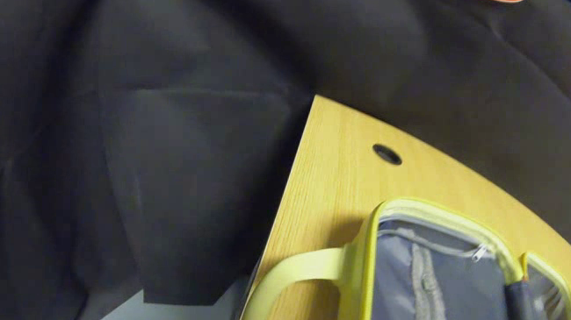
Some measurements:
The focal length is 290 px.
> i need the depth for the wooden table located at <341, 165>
38.5 cm
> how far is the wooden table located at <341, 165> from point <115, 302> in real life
88.6 cm
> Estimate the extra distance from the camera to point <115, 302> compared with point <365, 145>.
23.3 cm
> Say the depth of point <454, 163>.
55.2 cm
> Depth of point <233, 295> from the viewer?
91.9 cm
